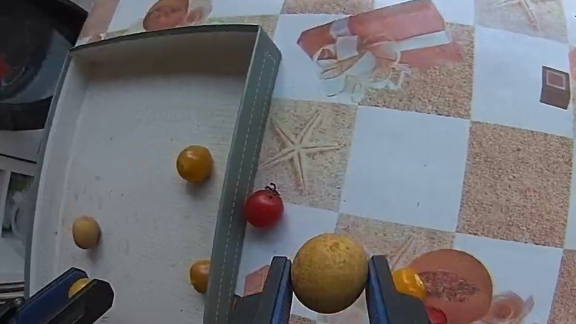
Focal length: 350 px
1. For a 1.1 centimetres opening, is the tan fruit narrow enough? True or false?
false
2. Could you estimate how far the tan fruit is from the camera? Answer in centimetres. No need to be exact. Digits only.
11
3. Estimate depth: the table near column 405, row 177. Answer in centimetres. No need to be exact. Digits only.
19
